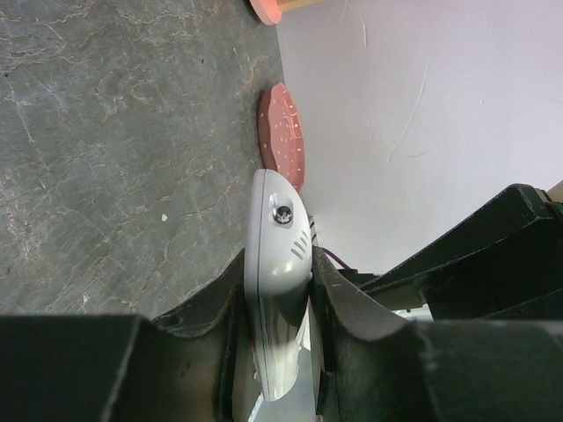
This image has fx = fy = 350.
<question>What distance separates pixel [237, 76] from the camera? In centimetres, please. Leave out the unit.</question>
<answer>47.2</answer>
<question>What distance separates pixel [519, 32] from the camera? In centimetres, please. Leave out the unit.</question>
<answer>59.8</answer>
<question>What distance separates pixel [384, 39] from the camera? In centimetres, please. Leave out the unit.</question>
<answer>65.5</answer>
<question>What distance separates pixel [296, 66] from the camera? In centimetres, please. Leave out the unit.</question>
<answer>70.8</answer>
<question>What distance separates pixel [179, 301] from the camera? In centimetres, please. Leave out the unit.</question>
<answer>30.8</answer>
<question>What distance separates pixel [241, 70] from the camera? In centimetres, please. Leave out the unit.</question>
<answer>48.8</answer>
